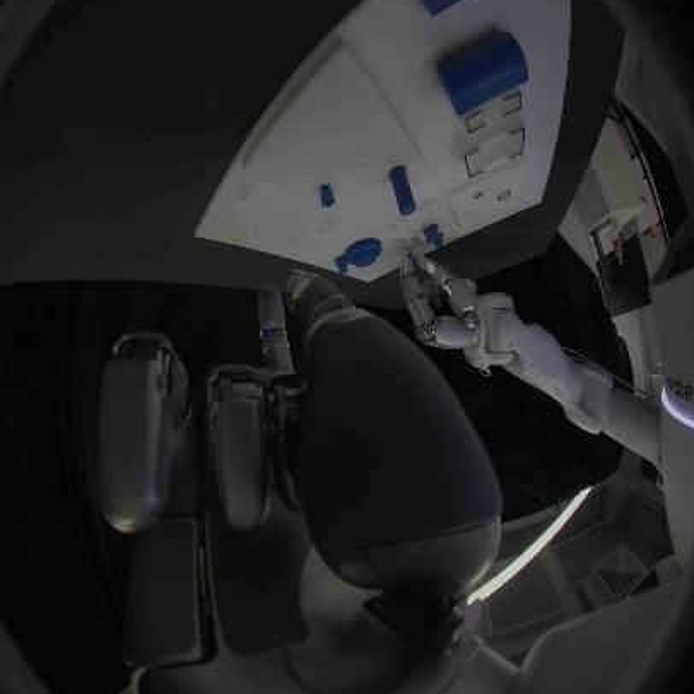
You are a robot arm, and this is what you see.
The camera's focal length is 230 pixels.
Depth-wise, of the spot at (334, 129) and the spot at (122, 276), the nearer is the spot at (334, 129).
Checking the spot at (171, 236) against the spot at (276, 135), the one with less depth is the spot at (276, 135).
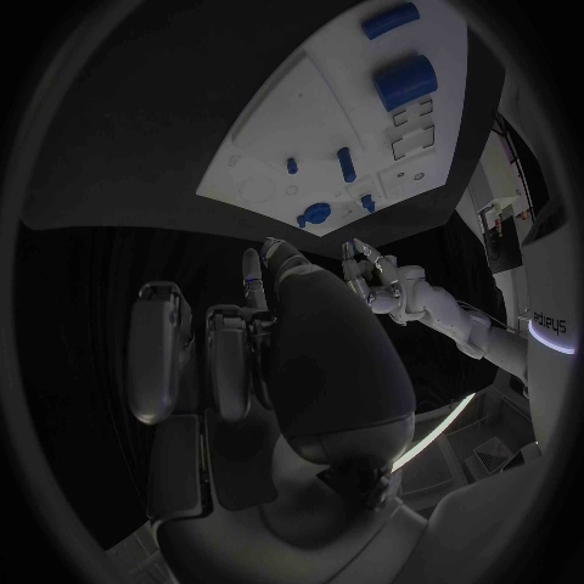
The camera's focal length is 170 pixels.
Depth-wise, of the spot at (194, 174) and the spot at (374, 164), the nearer is the spot at (194, 174).
Checking the spot at (284, 180) against the spot at (409, 205), the one with less depth is the spot at (284, 180).
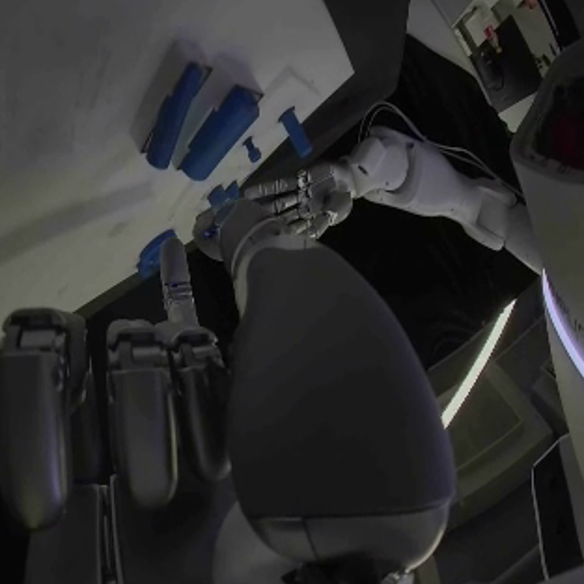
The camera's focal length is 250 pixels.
Depth-wise, of the spot at (43, 133) and the spot at (234, 139), the nearer is the spot at (43, 133).
Checking the spot at (105, 97) against the spot at (284, 51), the one with less depth is the spot at (105, 97).
